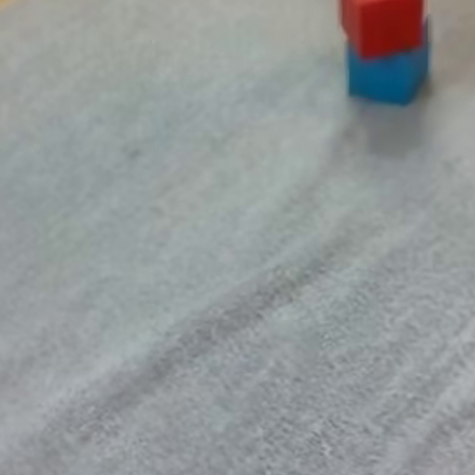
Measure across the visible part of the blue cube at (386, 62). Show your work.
True span ≈ 4.7 cm
Opposite edges: (348, 62), (428, 62)
Span in pixels = 428 − 348 = 80 px
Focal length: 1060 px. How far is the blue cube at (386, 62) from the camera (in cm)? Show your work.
Distance from the camera = focal length × true span / span in pixels = 1060 × 4.7 / 80 = 62.3 cm
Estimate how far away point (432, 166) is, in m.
0.57
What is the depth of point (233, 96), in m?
0.62
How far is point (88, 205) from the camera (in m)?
0.56
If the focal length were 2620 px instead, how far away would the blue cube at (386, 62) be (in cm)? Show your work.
Distance from the camera = focal length × true span / span in pixels = 2620 × 4.7 / 80 = 153.9 cm
